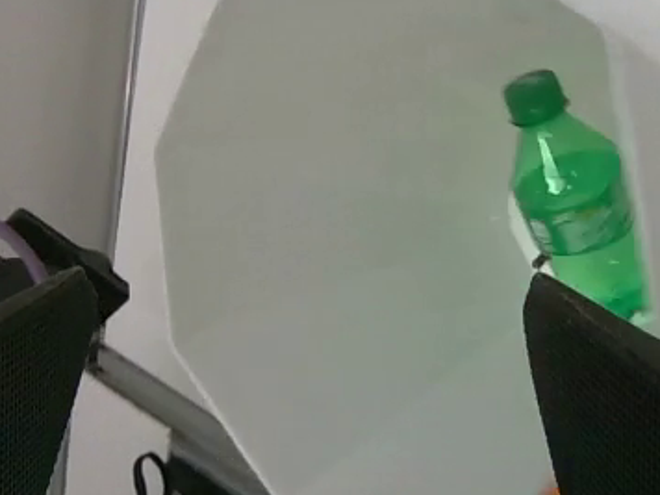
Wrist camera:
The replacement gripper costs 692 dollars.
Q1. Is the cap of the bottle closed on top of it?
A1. Yes, it is.

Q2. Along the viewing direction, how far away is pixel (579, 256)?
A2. It's roughly 32.1 centimetres from the lens.

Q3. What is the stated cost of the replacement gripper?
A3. 692 dollars

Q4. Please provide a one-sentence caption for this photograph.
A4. A green plastic bottle is seen near dark gripper fingers above a pale surface.

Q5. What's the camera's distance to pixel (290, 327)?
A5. About 34.9 centimetres from the camera.

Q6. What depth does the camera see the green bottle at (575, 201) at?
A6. About 31.7 centimetres from the camera.

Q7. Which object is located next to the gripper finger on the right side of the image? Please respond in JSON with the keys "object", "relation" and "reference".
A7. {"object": "green bottle", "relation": "next to", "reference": "right gripper finger"}

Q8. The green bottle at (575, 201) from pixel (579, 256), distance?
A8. I get 2.5 centimetres.

